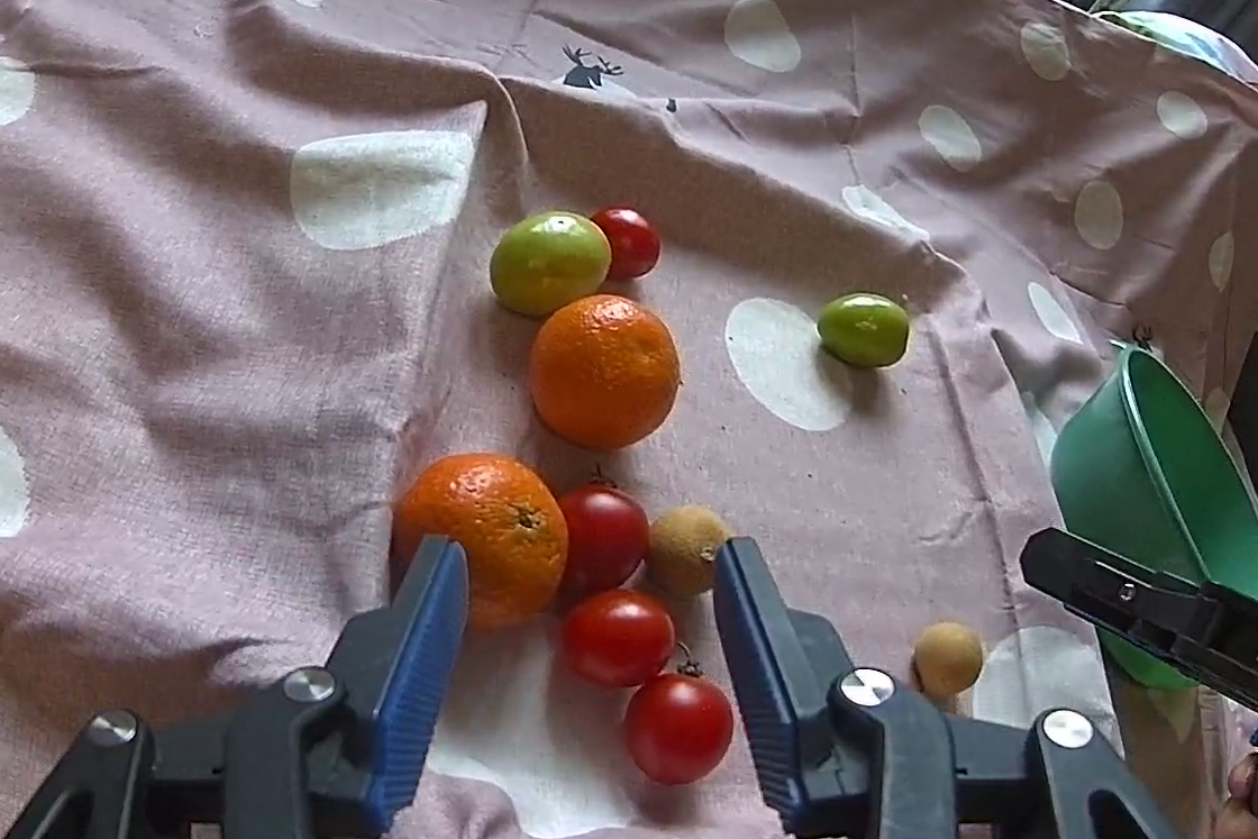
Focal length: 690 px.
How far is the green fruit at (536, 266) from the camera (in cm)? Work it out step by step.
Actual size ≈ 4.3 cm
Edges: (492, 287), (603, 235)
Size in pixels = sqrt((603 - 492)^2 + (287 - 235)^2) = 123 px
Distance from the camera = focal length * actual size / size in pixels = 690 * 4.3 / 123 = 24.1 cm
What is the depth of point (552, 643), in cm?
17.6
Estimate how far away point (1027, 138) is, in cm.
54.2
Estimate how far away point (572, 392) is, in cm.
19.6
